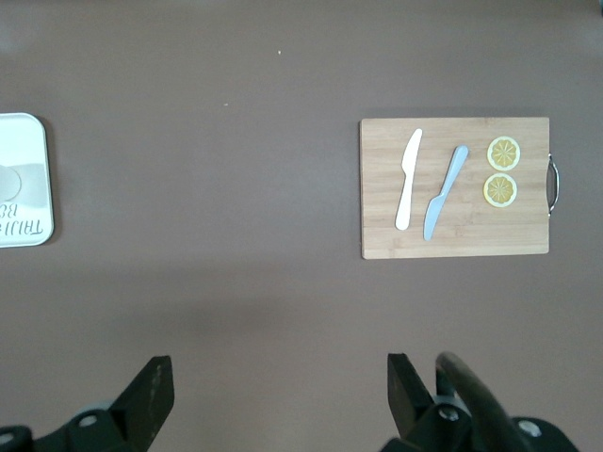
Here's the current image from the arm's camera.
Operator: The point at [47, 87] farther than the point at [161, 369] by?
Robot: 46.8 centimetres
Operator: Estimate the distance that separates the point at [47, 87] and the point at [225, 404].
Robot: 62.0 centimetres
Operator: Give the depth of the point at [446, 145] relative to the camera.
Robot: 62.5 centimetres
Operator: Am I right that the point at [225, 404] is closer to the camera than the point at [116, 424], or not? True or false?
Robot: False
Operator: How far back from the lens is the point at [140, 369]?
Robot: 62.7 centimetres
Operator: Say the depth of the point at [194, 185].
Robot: 61.9 centimetres
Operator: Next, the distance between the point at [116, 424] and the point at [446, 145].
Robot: 63.1 centimetres
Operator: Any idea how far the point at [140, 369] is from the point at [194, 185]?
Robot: 33.3 centimetres
